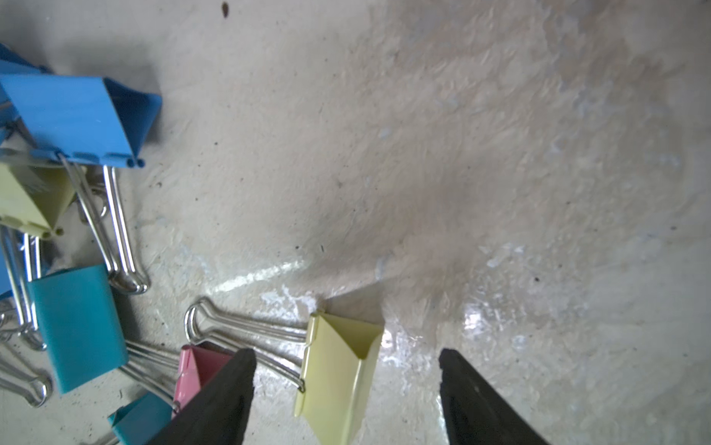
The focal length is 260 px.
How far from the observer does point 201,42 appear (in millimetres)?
108

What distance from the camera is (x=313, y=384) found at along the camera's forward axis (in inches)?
4.63

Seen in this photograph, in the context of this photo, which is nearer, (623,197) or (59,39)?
(623,197)

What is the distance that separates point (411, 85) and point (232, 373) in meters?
0.11

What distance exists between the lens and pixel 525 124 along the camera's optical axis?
0.317ft

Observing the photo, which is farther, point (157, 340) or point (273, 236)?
point (157, 340)

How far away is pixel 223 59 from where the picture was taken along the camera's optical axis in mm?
108

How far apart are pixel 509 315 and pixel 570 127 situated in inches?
2.80

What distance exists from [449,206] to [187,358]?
0.479 feet

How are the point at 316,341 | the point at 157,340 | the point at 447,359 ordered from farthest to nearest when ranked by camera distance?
the point at 157,340 > the point at 316,341 > the point at 447,359

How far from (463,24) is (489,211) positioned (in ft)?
0.21

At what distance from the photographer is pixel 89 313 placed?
12.2 centimetres

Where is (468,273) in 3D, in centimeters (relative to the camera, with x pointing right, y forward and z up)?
(4.7, 10.9, -2.0)

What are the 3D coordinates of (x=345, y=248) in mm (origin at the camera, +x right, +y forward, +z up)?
(-5, 115, -11)

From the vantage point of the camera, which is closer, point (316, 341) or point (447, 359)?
point (447, 359)

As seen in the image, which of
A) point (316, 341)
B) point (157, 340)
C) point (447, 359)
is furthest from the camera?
point (157, 340)

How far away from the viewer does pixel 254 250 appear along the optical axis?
122mm

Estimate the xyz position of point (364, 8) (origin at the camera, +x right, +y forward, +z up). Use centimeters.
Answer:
(0.3, 9.7, 7.6)

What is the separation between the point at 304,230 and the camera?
0.12 meters

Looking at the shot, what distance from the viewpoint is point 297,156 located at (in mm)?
111

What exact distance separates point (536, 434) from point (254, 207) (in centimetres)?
11.8

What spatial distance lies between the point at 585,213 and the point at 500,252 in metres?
0.03

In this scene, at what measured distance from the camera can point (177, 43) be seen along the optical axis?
11.0 cm
